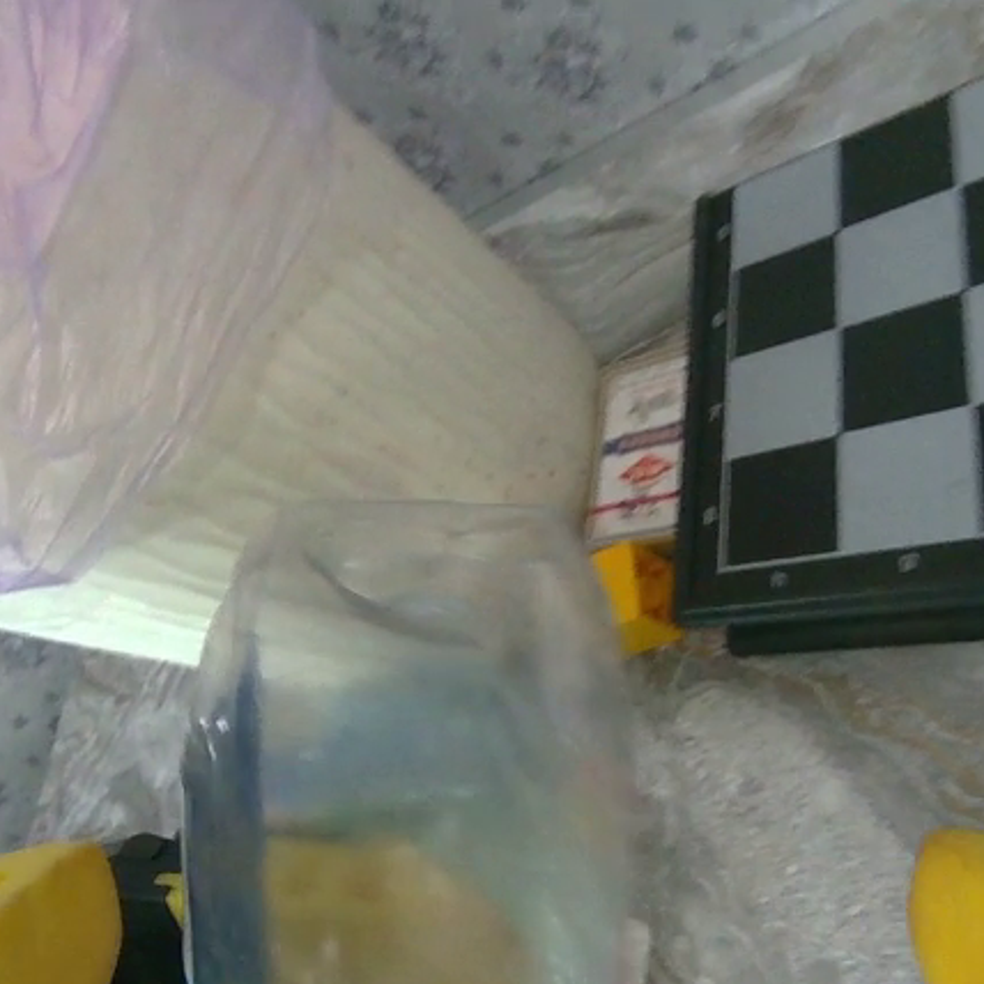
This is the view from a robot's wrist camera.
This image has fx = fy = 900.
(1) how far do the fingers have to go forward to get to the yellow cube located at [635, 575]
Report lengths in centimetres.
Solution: Roughly 22.7 cm ahead of the tips.
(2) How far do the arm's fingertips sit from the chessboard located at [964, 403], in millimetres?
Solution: 226 mm away.
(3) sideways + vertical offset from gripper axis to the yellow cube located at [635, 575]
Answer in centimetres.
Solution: Move 4.8 cm to the right and 8.2 cm down.
